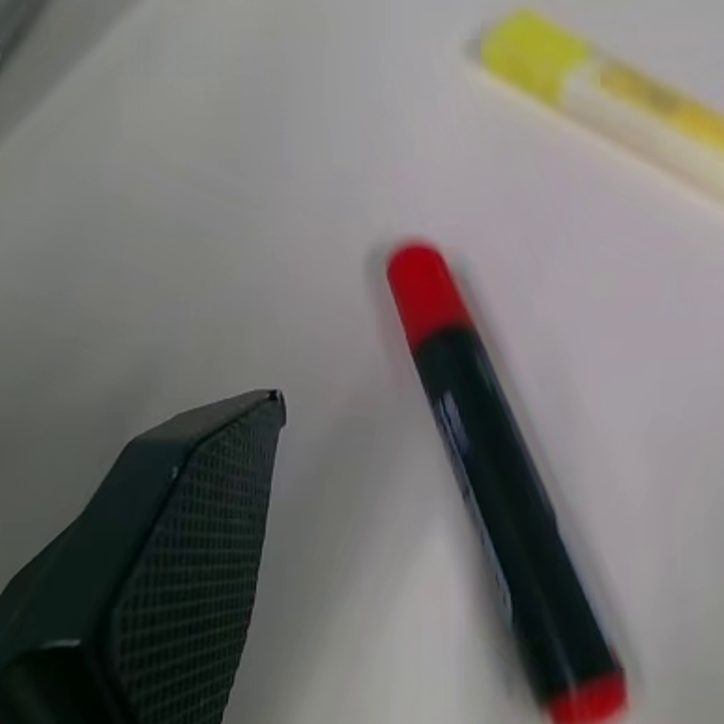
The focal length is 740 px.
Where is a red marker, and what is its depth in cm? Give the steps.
Position in the image: (498, 507)
Endpoints: (466, 500), (536, 470)
Size in pixels = √((536 - 466)² + (500 - 470)²) = 76 px
Physical size ≈ 1.8 cm
Depth = focal length × physical size / size in pixels = 740 × 1.8 / 76 = 17.5 cm
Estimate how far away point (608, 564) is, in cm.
17.8
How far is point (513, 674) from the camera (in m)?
0.164
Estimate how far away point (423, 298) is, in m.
0.197
